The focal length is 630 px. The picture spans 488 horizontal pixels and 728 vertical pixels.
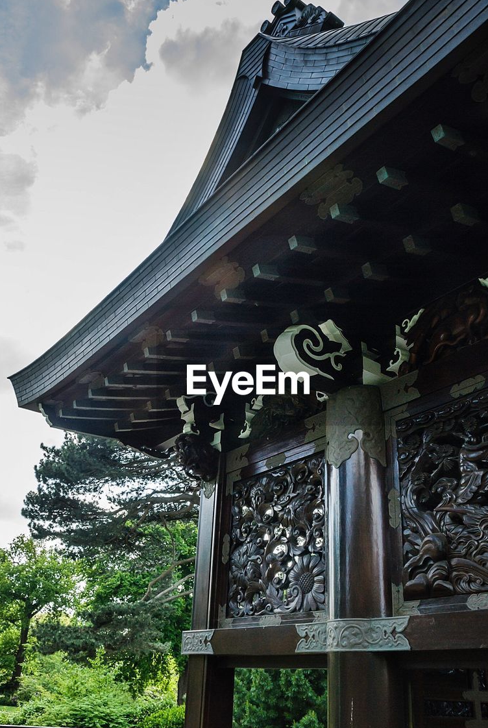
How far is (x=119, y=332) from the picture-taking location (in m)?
3.23

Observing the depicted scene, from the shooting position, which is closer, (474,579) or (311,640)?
(474,579)

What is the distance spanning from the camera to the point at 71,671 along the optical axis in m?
14.2

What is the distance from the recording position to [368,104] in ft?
6.35

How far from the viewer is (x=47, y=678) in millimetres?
15032

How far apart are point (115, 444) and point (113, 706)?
518cm

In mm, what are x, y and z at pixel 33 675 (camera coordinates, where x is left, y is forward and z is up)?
(5958, 17527, -8822)

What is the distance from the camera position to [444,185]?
224 cm

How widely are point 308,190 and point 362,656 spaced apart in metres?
1.90

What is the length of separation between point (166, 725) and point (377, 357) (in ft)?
37.9

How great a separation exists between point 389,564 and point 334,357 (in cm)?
101

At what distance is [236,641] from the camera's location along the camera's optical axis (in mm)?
3424

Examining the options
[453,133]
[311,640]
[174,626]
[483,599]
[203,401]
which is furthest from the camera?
[174,626]

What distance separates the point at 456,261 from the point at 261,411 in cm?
157

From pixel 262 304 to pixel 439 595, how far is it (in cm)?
146

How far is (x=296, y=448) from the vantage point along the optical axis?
138 inches

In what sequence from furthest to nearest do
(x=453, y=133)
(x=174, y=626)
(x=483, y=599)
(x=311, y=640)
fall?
1. (x=174, y=626)
2. (x=311, y=640)
3. (x=483, y=599)
4. (x=453, y=133)

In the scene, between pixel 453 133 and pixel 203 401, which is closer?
pixel 453 133

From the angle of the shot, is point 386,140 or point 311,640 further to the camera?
point 311,640

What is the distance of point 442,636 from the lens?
2386mm

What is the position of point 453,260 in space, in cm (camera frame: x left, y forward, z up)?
(-88, 265, 43)

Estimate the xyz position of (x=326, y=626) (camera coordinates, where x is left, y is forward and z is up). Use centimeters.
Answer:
(-37, 281, -119)

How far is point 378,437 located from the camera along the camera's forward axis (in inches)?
117
